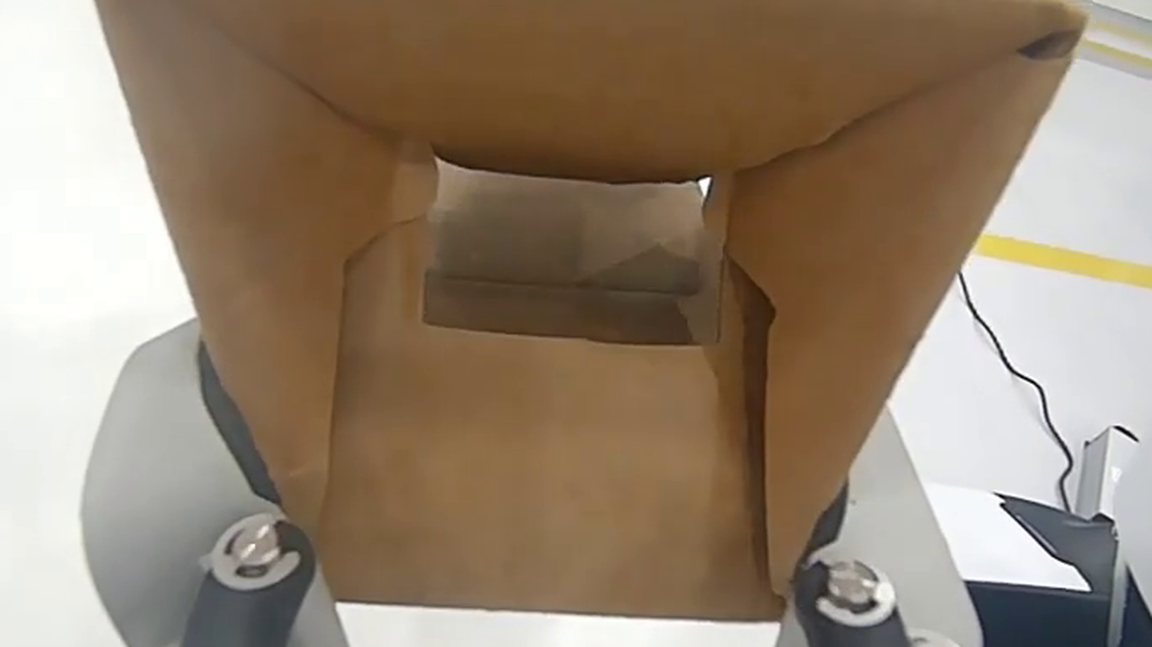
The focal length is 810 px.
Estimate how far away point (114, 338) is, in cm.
39.0
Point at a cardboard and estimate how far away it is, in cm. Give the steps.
Location: (438, 92)
Edge pixels: (162, 207), (968, 248)
Span in pixels = sqrt((968 - 162)^2 + (248 - 207)^2) = 807 px
Real span ≈ 7.9 cm
Distance from the camera = focal length * real span / span in pixels = 810 * 7.9 / 807 = 7.9 cm
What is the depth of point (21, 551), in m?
0.312
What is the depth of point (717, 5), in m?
0.066
